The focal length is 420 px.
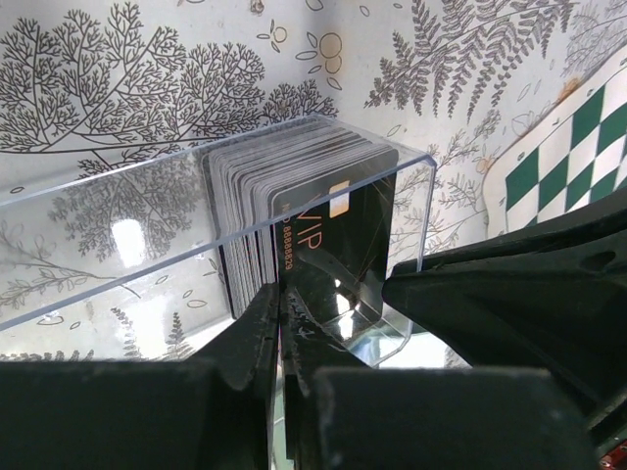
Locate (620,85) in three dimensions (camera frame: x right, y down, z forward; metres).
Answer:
(0.233, -0.113, 0.335)

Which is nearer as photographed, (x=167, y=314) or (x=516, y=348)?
(x=516, y=348)

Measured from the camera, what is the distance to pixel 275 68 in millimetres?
161

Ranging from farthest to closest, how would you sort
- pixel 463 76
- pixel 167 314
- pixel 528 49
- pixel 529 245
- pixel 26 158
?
pixel 528 49 > pixel 463 76 > pixel 167 314 > pixel 529 245 > pixel 26 158

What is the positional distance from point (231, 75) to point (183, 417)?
0.142 meters

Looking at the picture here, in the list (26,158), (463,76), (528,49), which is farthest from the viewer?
(528,49)

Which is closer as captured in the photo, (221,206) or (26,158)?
(26,158)

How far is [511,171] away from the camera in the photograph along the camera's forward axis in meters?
0.300

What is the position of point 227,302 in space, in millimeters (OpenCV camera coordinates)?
(-42, 33, 202)

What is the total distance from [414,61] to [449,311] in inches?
4.68

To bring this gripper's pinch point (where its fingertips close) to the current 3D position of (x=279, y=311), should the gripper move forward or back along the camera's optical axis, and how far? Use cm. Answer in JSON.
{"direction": "back", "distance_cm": 3.3}

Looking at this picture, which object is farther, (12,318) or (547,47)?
(547,47)

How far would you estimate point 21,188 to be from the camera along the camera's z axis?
5.01 inches

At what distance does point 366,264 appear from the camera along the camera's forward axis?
0.555 feet

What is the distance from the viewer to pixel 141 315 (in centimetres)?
17.6

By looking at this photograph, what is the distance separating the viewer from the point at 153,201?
0.155 meters

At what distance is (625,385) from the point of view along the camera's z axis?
0.120 meters

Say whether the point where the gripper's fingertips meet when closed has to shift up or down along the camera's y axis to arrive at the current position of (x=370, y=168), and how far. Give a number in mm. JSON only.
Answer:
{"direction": "up", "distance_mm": 43}

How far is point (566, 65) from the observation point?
281 millimetres

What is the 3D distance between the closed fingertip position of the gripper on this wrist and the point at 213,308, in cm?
6.3

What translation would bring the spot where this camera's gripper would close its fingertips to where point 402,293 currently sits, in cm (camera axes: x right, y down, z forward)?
(4.7, 0.2, 1.7)

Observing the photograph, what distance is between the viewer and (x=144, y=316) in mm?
177

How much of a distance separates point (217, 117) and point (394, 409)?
0.470ft

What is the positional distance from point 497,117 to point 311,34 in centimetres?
14.9

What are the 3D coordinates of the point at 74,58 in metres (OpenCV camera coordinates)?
(-0.071, -0.053, 0.121)

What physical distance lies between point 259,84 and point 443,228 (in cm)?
17.2

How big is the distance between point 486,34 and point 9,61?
0.213 m
